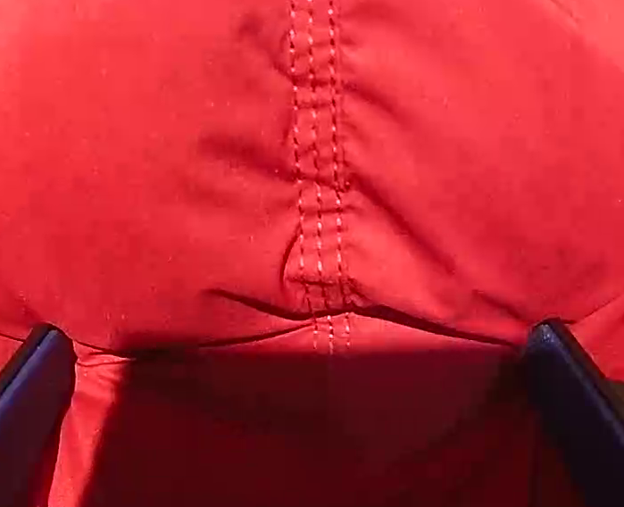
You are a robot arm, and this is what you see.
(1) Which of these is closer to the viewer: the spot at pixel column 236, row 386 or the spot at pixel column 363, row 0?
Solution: The spot at pixel column 363, row 0 is closer.
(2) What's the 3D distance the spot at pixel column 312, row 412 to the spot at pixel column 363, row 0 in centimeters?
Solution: They're about 7.7 cm apart.
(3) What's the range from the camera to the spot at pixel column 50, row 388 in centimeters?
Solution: Approximately 9.7 cm.
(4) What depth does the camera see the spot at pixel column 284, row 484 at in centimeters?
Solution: 10.3 cm, roughly.
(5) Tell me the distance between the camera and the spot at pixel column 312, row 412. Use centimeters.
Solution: It's 10.8 cm away.
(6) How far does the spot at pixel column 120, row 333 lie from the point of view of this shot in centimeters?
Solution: It's 11.1 cm away.
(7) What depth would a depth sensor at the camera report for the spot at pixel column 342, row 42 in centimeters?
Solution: Maybe 8.4 cm.
